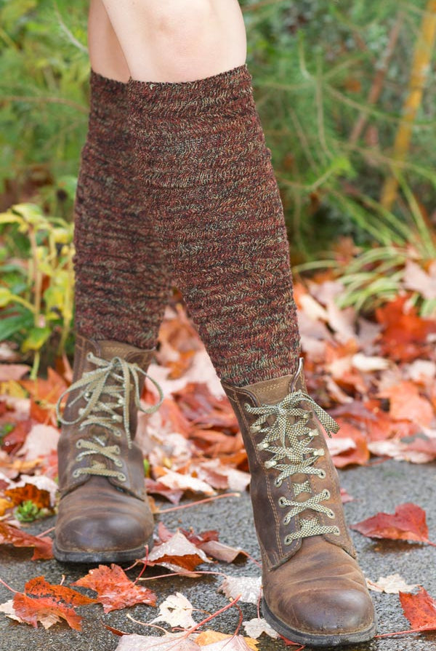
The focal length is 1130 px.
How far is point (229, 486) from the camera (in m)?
1.414
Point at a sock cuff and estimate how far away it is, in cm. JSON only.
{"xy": [192, 93], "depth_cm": 103.0}
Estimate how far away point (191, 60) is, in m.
1.022
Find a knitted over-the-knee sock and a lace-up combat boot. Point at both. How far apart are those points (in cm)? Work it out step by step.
Knitted over-the-knee sock: pixel (220, 218), depth ≈ 104.9 cm
Lace-up combat boot: pixel (104, 457), depth ≈ 123.3 cm
Gap in the image plane ≈ 27.3 cm
Depth gap = 123.3 − 104.9 = 18.4 cm
Straight-line distance = √(gap in the image plane² + depth gap²) = √(27.3² + 18.4²) = 32.9 cm
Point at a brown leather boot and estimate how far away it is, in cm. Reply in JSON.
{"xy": [299, 517], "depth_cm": 107.6}
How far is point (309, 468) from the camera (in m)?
1.086
